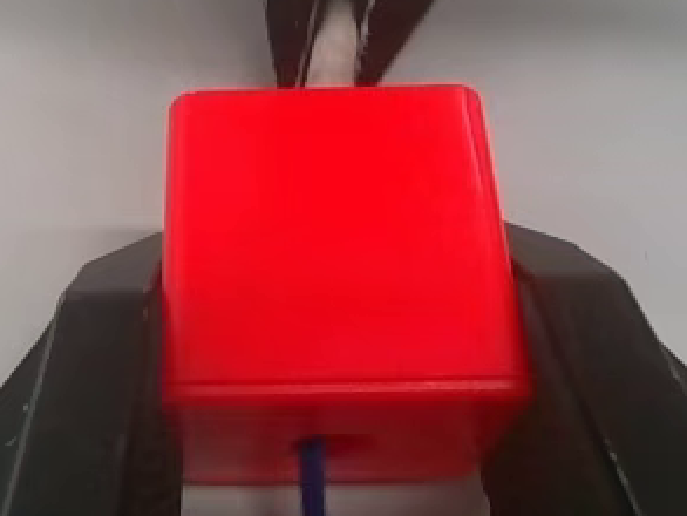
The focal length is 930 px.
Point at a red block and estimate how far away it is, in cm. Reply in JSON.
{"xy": [338, 275], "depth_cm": 7.5}
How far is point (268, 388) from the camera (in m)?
0.071
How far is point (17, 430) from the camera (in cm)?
6.6
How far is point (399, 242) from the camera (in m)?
0.076
